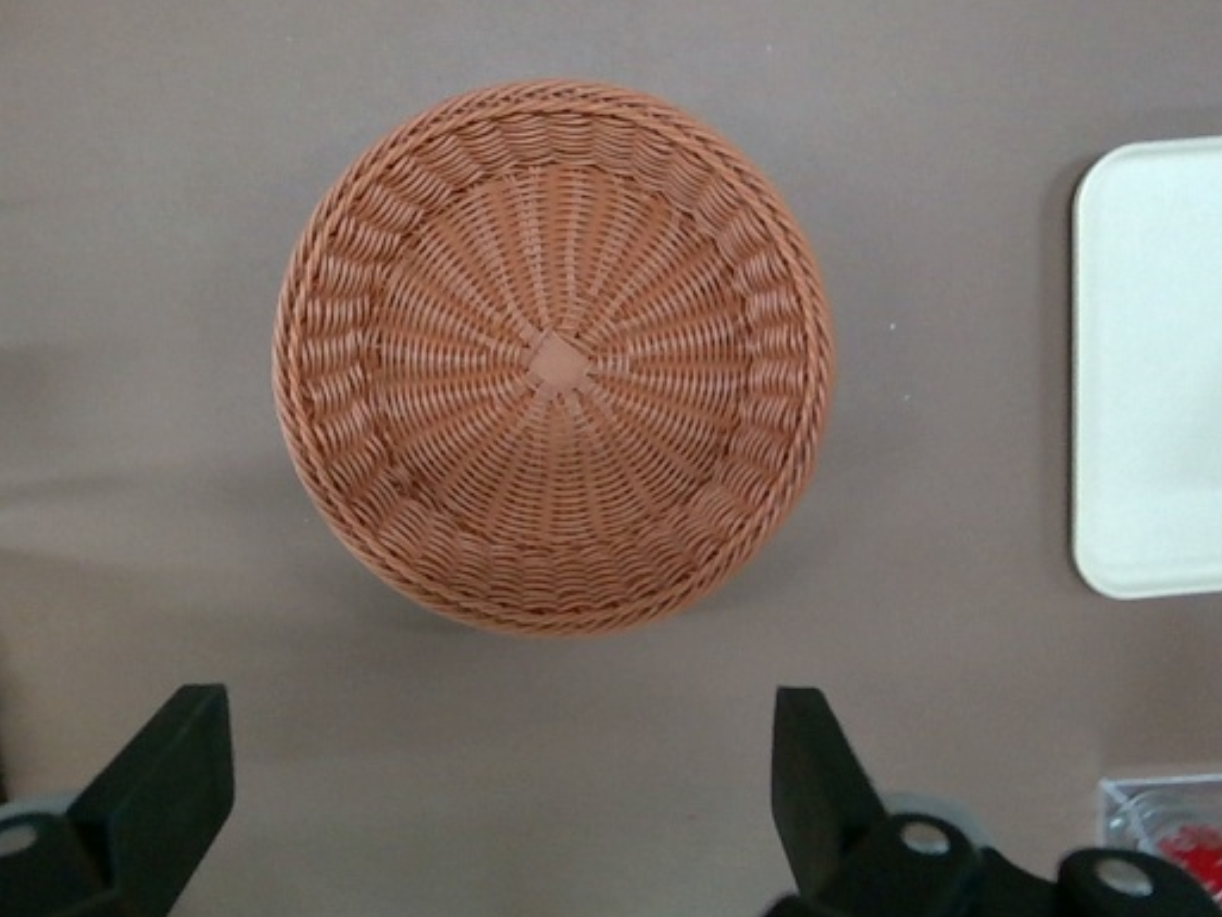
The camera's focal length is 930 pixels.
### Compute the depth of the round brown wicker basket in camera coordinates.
21 inches from the camera.

